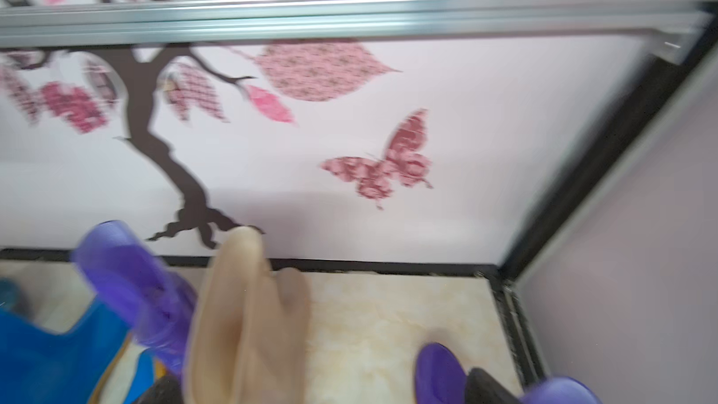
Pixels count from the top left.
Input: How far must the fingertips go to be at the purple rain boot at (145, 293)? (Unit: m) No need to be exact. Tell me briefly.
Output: 0.28 m, roughly.
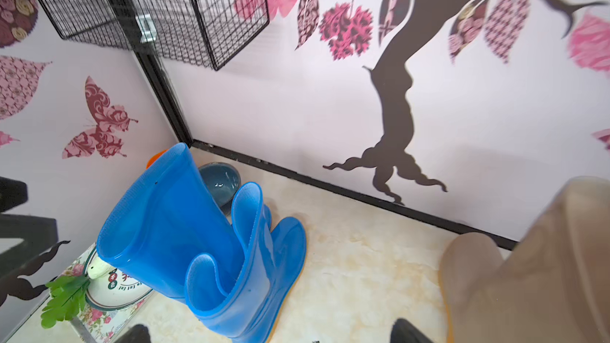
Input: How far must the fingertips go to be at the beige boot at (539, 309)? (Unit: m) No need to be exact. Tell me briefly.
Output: 0.26 m, roughly.
